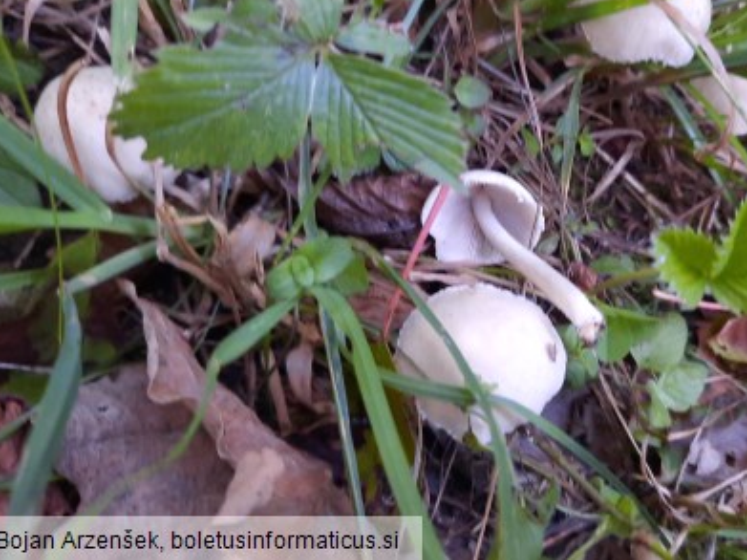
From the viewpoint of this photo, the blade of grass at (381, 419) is 26.1 cm away.
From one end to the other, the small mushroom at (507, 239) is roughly 5.4 cm.
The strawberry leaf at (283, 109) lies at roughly 25.8 cm from the camera.
